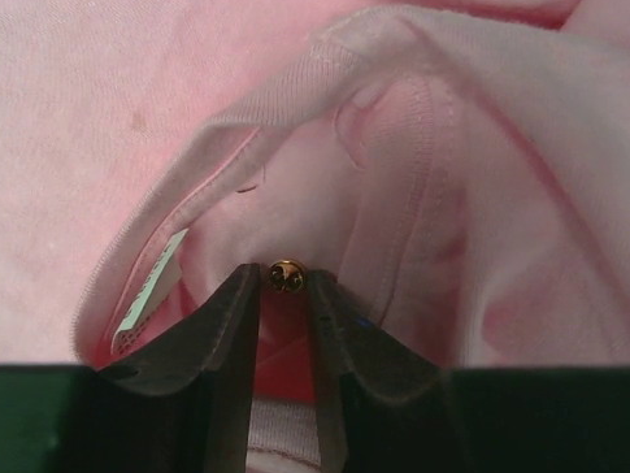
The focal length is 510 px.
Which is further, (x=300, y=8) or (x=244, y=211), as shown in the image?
(x=244, y=211)

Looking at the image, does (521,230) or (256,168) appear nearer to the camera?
(521,230)

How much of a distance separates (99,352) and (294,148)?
0.074 m

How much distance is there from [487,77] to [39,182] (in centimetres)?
12.8

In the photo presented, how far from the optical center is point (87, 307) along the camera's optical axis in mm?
127

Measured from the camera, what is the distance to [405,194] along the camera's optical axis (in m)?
0.114

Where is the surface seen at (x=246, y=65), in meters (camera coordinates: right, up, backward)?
(-0.018, 0.044, -0.129)

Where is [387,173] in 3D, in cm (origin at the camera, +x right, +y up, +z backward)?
(1.6, 1.4, -11.6)

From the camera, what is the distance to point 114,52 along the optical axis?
0.429 feet

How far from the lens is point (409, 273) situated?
0.386 feet

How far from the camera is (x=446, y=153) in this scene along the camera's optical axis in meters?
0.107

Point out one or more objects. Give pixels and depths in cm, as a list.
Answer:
- small round gold brooch [286, 276]: 14.3 cm

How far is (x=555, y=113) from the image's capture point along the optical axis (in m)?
0.089

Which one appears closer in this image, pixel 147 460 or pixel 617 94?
pixel 147 460

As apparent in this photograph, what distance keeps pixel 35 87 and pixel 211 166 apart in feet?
0.193

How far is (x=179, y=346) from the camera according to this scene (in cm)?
8.6

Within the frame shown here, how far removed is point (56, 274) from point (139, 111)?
6.3cm

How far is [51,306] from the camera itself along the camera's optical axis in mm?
166
